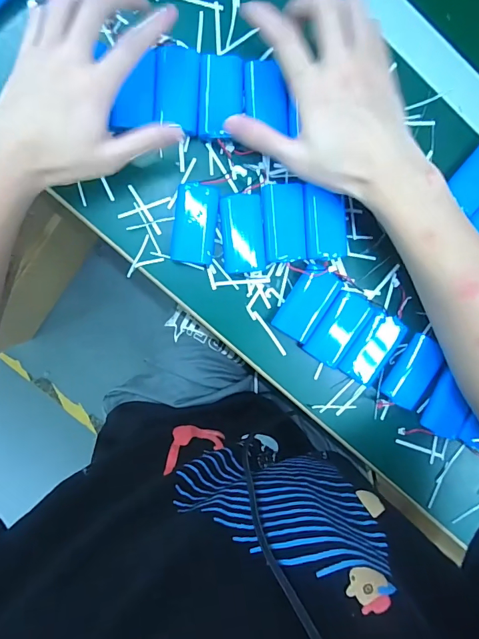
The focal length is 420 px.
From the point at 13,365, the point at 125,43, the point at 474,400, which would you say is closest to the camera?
the point at 125,43

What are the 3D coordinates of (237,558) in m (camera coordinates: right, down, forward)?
(-0.001, 0.152, 0.265)

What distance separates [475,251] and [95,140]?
0.298 meters

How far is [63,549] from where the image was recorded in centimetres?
27.5

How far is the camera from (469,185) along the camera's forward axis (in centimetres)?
38.5

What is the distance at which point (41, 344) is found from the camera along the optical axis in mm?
1065

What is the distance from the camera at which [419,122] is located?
1.269 ft

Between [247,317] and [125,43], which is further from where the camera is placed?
[247,317]

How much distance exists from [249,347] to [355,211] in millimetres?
160

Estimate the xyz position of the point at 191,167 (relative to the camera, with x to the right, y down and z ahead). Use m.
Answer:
(-0.043, -0.138, 0.377)

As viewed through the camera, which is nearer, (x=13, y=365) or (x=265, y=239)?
(x=265, y=239)

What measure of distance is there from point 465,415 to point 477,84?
1.011ft

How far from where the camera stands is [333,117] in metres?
0.305

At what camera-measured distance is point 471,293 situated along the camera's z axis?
1.012 feet

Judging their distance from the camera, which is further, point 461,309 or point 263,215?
point 263,215

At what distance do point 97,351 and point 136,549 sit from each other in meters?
0.853

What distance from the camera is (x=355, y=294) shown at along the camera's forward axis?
38.3 cm

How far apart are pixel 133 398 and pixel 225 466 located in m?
0.220

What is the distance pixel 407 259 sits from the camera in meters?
0.334

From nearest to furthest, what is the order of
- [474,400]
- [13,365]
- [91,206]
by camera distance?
[474,400]
[91,206]
[13,365]

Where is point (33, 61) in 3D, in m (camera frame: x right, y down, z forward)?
(-0.149, -0.186, 0.301)

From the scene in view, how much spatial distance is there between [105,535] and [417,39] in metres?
0.487

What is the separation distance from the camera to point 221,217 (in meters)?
0.372
